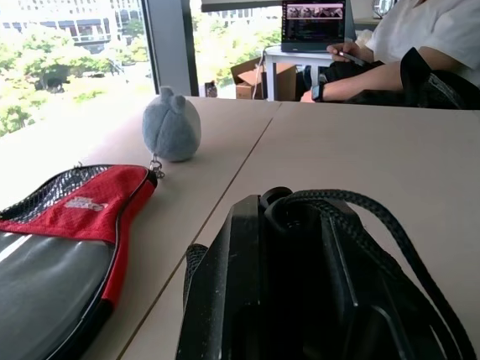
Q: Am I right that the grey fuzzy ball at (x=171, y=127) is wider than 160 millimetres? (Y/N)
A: N
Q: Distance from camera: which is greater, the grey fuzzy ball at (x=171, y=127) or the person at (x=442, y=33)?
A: The person, it's more distant.
